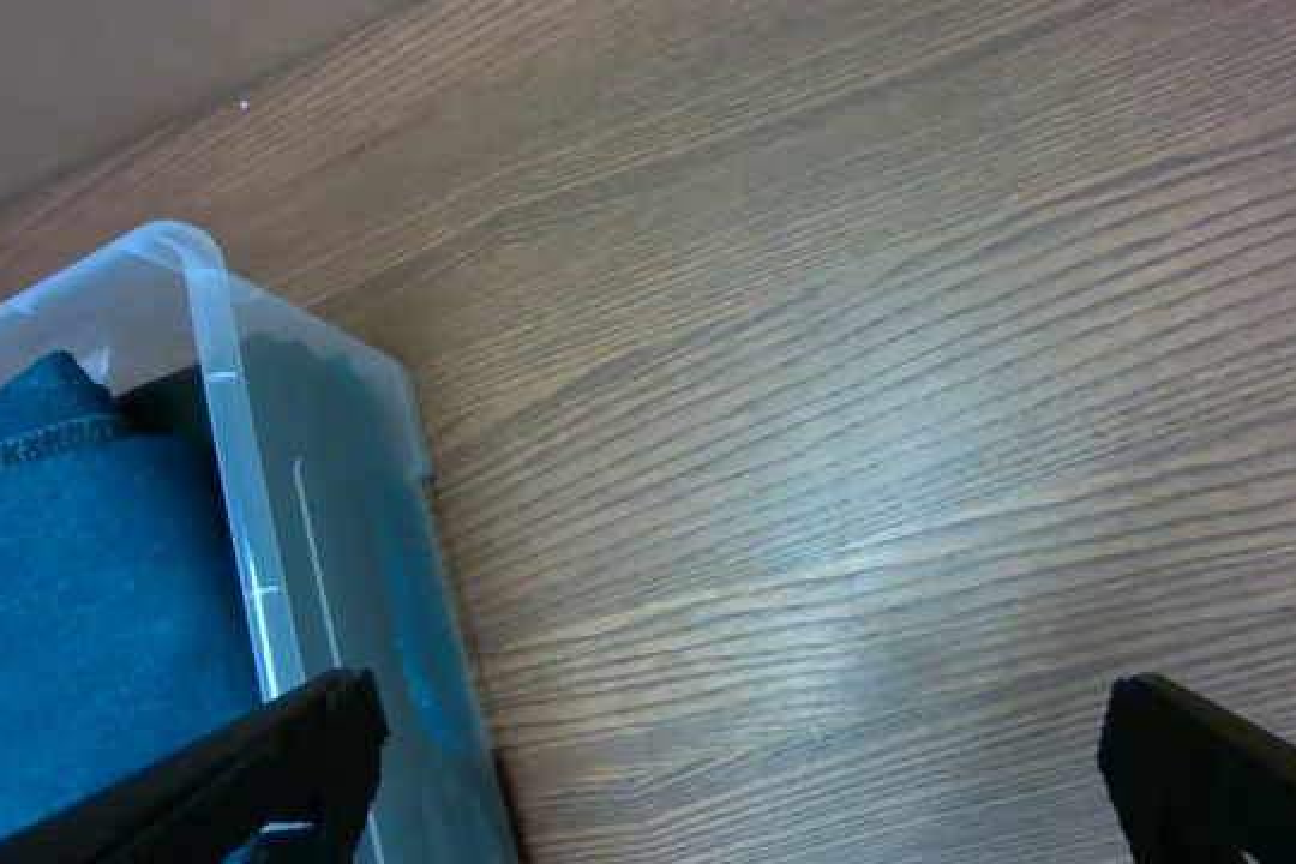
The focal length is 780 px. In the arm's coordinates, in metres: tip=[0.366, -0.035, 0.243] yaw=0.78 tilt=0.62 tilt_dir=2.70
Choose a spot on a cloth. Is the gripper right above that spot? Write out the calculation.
Cloth: pixel (116, 656)
Where the gripper would land: (880, 596)
Error right in the image ≈ -0.257 m
Error up in the image ≈ -0.021 m
Image right, in the arm's axes = (cos(yaw), sin(yaw)) = (cos(0.78), sin(0.78)) = (0.711, 0.703)
Image up, in the arm's axes = (-sin(yaw), cos(yaw)) = (-0.703, 0.711)
Move = error right × image right + error up × image up = -0.257 × (0.711, 0.703) + (-0.021) × (-0.703, 0.711) = (-0.168, -0.196) m
Target = tip + move = (0.366, -0.035) + (-0.168, -0.196) = (0.198, -0.231) m
Distance to move = √((-0.168)² + (-0.196)²) = 0.258 m
Lined up (within 0.02 m)? 0.258 ≥ 0.02, so no
